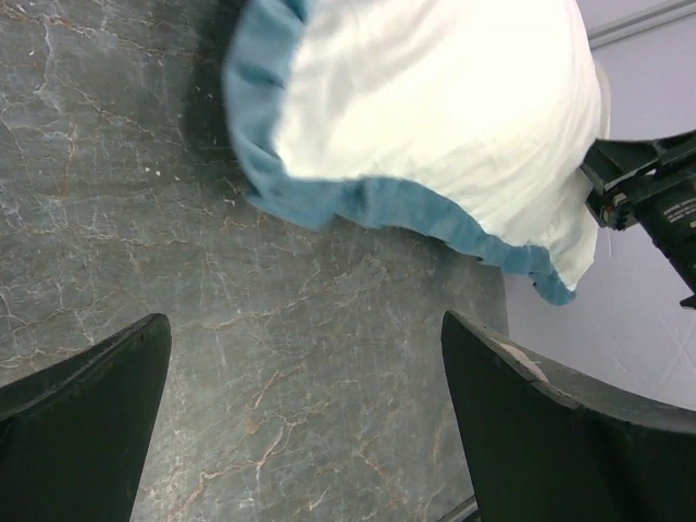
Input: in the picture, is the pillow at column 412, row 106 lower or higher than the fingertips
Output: higher
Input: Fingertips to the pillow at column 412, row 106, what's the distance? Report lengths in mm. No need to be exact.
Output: 204
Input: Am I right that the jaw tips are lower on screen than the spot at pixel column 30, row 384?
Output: no
